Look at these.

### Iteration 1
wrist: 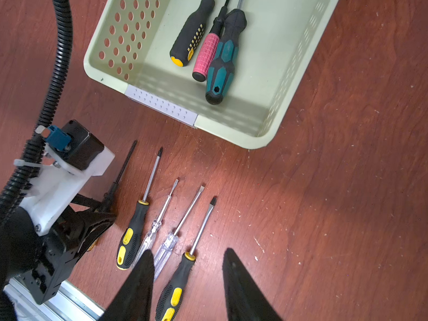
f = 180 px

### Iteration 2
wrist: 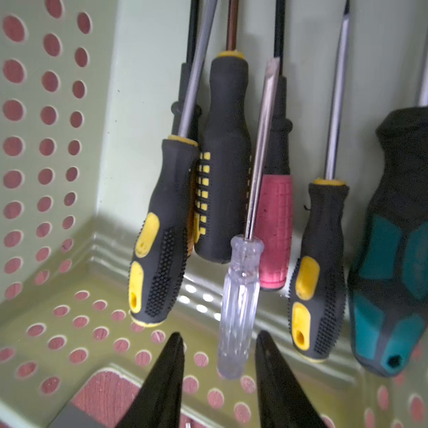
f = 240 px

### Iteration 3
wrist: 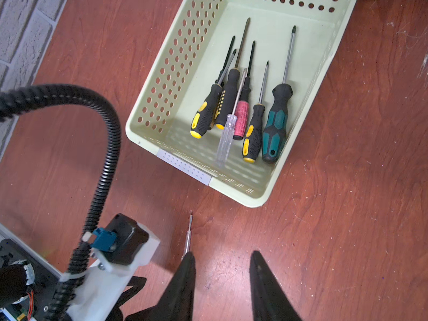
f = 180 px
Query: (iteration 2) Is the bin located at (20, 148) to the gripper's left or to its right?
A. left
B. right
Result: A. left
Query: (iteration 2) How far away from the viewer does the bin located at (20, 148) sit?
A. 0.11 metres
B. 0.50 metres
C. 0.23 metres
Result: A. 0.11 metres
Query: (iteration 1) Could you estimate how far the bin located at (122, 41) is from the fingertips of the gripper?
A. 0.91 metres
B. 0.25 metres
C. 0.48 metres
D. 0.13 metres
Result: B. 0.25 metres
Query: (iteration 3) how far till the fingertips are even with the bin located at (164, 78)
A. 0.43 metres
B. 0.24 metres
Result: B. 0.24 metres
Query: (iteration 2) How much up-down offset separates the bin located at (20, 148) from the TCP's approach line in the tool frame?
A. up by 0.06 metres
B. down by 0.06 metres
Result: A. up by 0.06 metres
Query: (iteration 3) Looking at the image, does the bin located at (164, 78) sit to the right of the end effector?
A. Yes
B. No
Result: B. No
